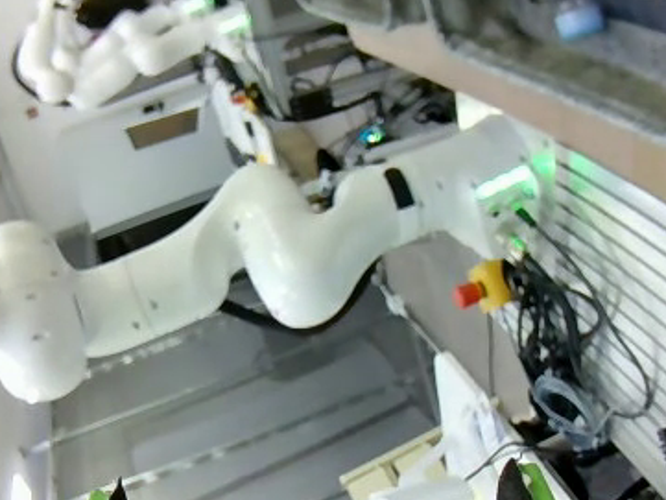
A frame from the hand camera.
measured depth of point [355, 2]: 74.7 cm
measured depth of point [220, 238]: 81.5 cm
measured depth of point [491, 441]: 101.6 cm
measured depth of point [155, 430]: 389.3 cm
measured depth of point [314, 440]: 389.5 cm
